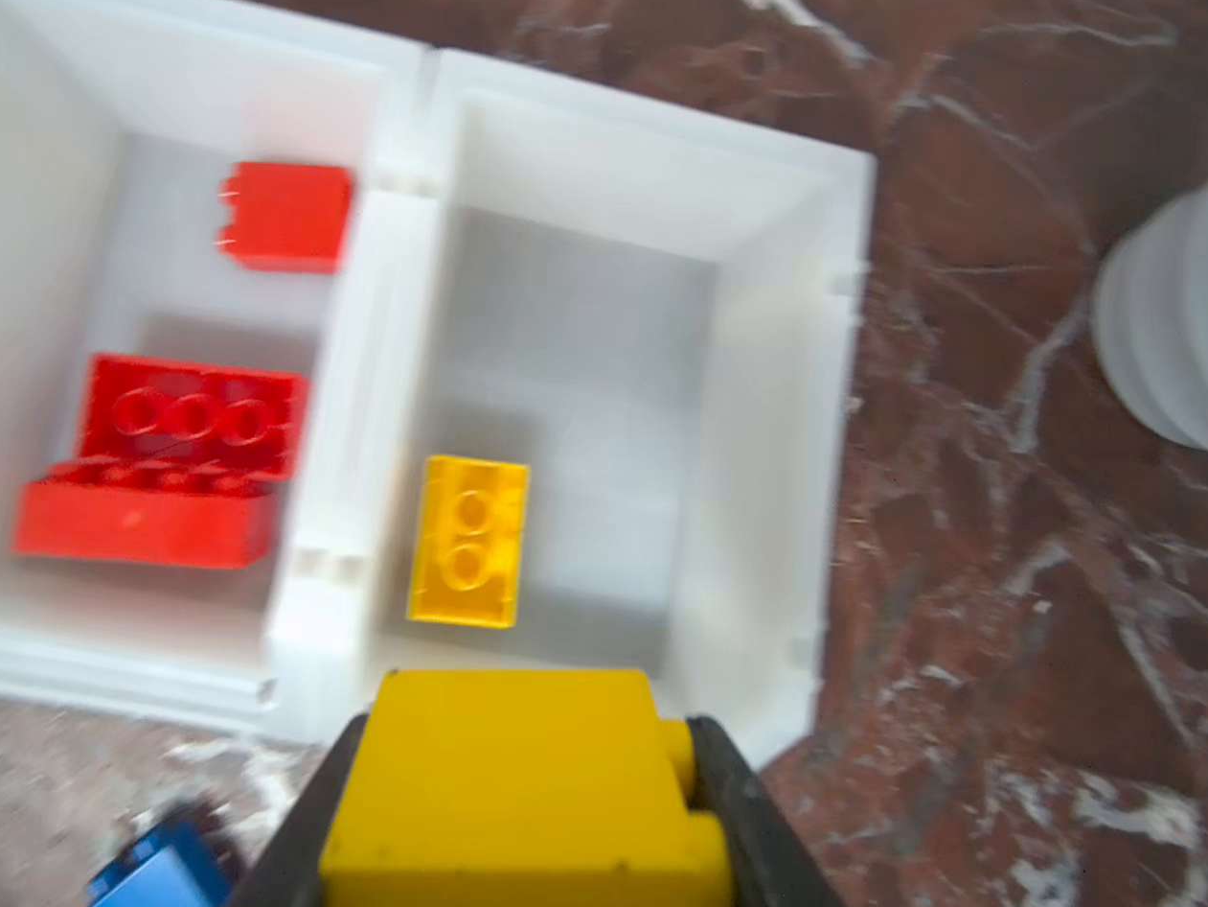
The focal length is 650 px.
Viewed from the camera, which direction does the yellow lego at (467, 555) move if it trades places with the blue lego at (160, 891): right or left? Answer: left
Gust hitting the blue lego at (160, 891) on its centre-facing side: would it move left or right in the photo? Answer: left
